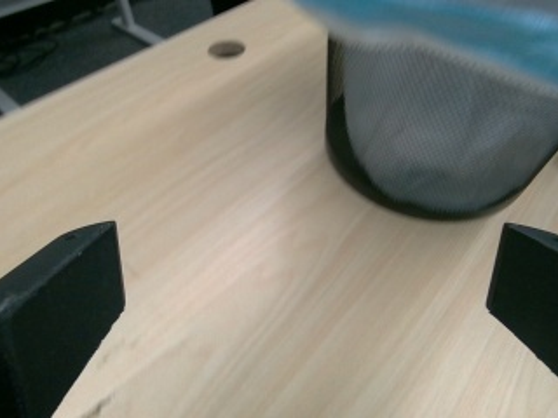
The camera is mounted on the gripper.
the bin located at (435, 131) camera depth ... 0.249 m
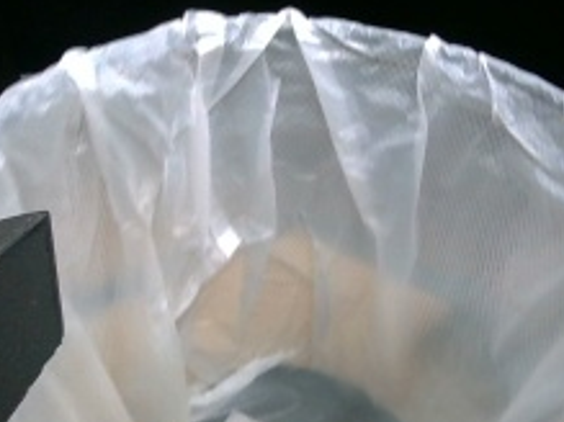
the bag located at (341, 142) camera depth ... 0.273 m
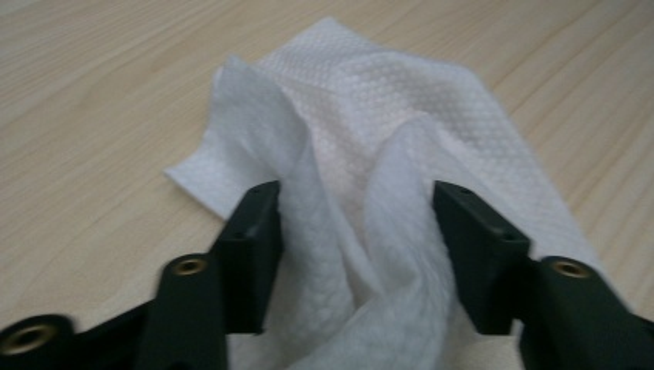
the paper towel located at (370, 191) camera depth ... 0.093 m
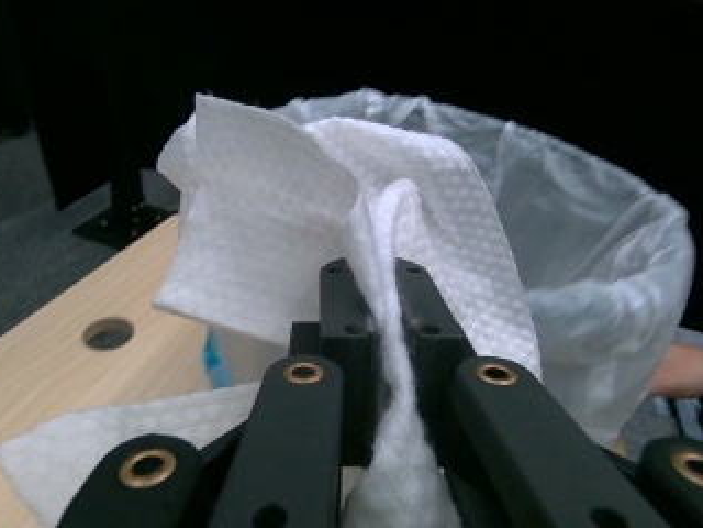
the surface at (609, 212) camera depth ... 0.294 m
